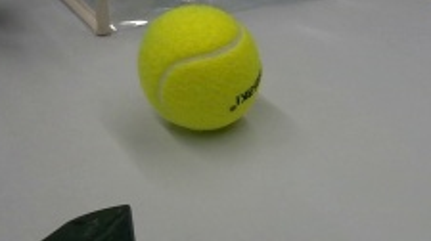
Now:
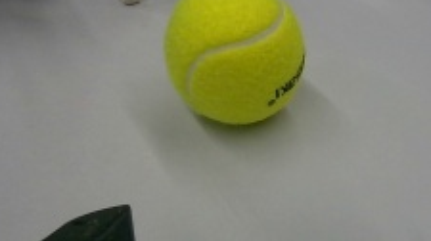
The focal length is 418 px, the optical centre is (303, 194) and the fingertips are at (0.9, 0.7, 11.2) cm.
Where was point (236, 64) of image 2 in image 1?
[202, 73]
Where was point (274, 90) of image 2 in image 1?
[235, 97]
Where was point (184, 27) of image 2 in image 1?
[157, 43]
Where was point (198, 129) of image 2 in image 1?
[167, 136]
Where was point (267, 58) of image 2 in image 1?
[228, 68]
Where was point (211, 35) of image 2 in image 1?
[180, 48]
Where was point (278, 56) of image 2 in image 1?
[238, 67]
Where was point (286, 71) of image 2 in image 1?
[245, 81]
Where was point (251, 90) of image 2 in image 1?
[215, 96]
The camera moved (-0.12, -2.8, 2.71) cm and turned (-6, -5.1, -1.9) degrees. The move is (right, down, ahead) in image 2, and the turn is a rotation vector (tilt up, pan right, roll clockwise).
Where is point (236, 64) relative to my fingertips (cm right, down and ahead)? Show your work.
Same point in image 1: (202, 73)
Lens distortion: small
Corrected for the turn = (202, 73) rotated by (6, 5.1, 1.9) degrees = (243, 24)
Parallax in y = 24 − 64 = -40 px
Pixels from centre = 24 − 194 = -170 px
Depth = (focal length × move down − pixels from centre × move ahead) ÷ parallax = (418 × (-2.8) − (-170) × 2.71) ÷ (-40) = (-1170.4 − (-460.7)) ÷ (-40) = -709.7 ÷ (-40) = 17.7 cm
Right of the camera = (x − centre x) × depth ÷ focal length = (236 − 303) × 17.7 ÷ 418 = -2.8 cm
Down from the camera = (y − centre y) × depth ÷ focal length = (64 − 194) × 17.7 ÷ 418 = -5.5 cm
Offset = (right, down, depth) − fingertips = (-2.8, -5.5, 17.7) − (0.9, 0.7, 11.2) = (-3.7, -6.2, 6.5) cm
Between the fingers? no
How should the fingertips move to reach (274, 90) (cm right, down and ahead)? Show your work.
Same point in image 1: (235, 97)
Lens distortion: small
Corrected for the turn = (235, 97) rotated by (6, 5.1, 1.9) degrees = (275, 49)
Parallax in y = 49 − 90 = -41 px
Pixels from centre = 49 − 194 = -145 px
Depth = (focal length × move down − pixels from centre × move ahead) ÷ parallax = (418 × (-2.8) − (-145) × 2.71) ÷ (-41) = (-1170.4 − (-392.95)) ÷ (-41) = -777.45 ÷ (-41) = 19.0 cm
Right of the camera = (x − centre x) × depth ÷ focal length = (274 − 303) × 19.0 ÷ 418 = -1.3 cm
Down from the camera = (y − centre y) × depth ÷ focal length = (90 − 194) × 19.0 ÷ 418 = -4.7 cm
Offset = (right, down, depth) − fingertips = (-1.3, -4.7, 19.0) − (0.9, 0.7, 11.2) = (-2.2, -5.4, 7.8) cm
Between the fingers? no
